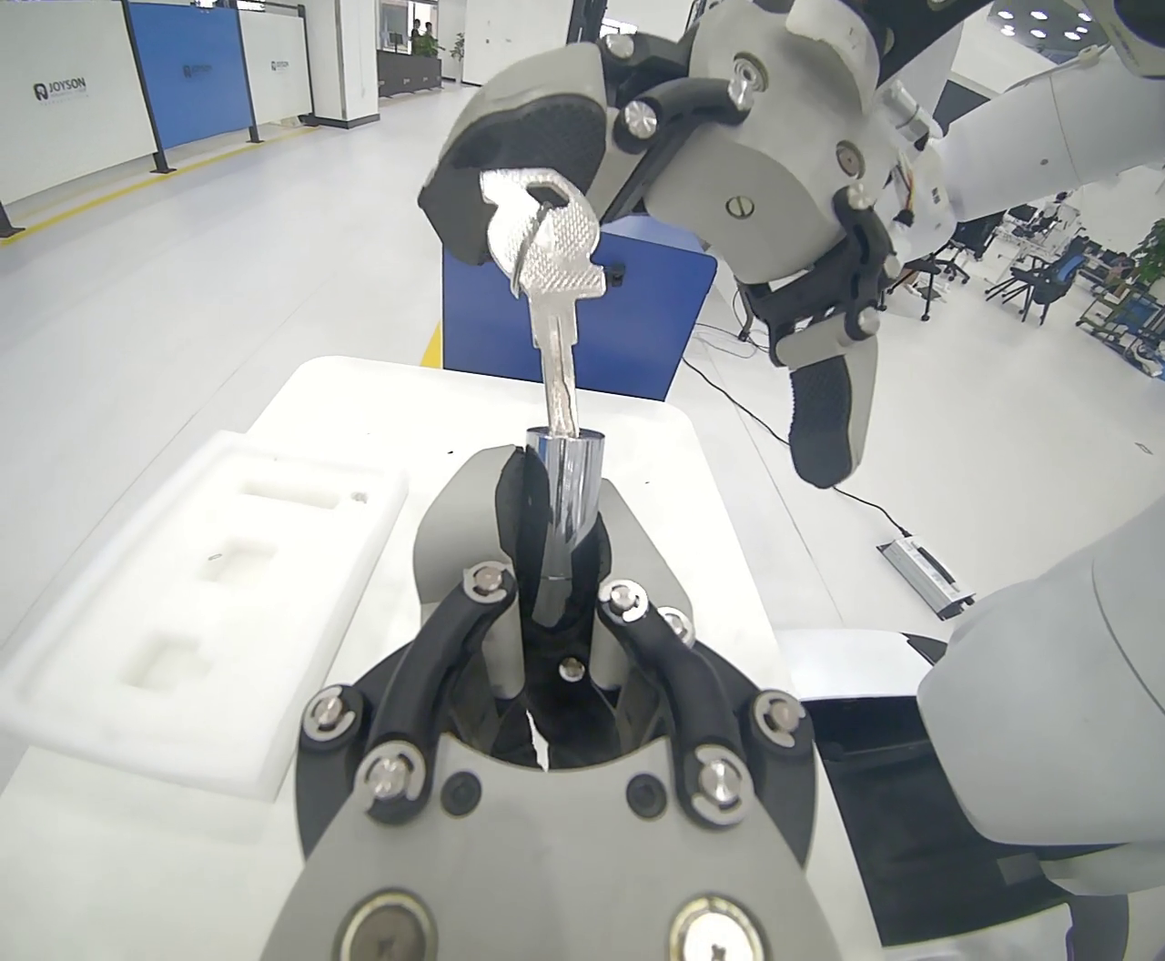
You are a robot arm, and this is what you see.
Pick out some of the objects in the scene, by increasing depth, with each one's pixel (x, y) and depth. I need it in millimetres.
- white foam tray: [192, 651], 304 mm
- blue partition panel: [633, 338], 713 mm
- silver power adapter: [938, 587], 1286 mm
- blue partition panel: [192, 63], 2979 mm
- green potted plant: [426, 45], 5564 mm

